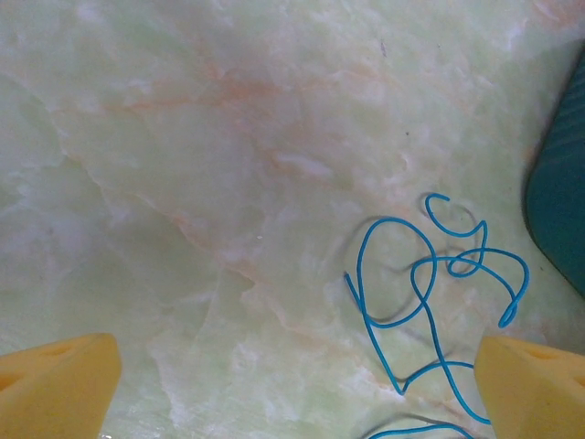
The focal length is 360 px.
1. What's the distance to pixel (330, 338) from the camera position in centimeters? Roughly is fine. Tell me briefly.
About 17 cm from the camera.
2. Does pixel (351, 109) appear deeper in the image than pixel (562, 261)?
no
3. Check which of pixel (53, 56) and pixel (319, 259) is farther from the camera. Tell me briefly.
That would be pixel (319, 259).
4. From where the camera stands, is pixel (384, 369) or pixel (496, 234) closer? Tell me briefly.
Pixel (384, 369) is nearer.
